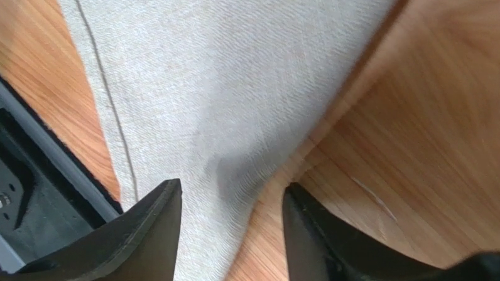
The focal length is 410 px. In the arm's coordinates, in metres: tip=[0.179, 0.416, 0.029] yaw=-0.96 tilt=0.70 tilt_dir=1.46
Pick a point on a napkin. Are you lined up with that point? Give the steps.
Napkin: pixel (240, 41)
Going straight down, the gripper lands at: (245, 176)
Error right in the picture ~ -0.001 m
Error up in the picture ~ 0.052 m
Picture right, in the arm's axes = (cos(yaw), sin(yaw)) = (cos(-0.96), sin(-0.96)) = (0.574, -0.819)
Picture up, in the arm's axes = (-sin(yaw), cos(yaw)) = (0.819, 0.574)
Move = error right * picture right + error up * picture up = -0.001 * (0.574, -0.819) + 0.052 * (0.819, 0.574) = (0.042, 0.031) m
Goal = tip + move = (0.179, 0.416) + (0.042, 0.031) = (0.221, 0.447) m
Distance to move = sqrt(0.042**2 + 0.031**2) = 0.052 m
Lined up (within 0.02 m)? 0.052 >= 0.02, so no
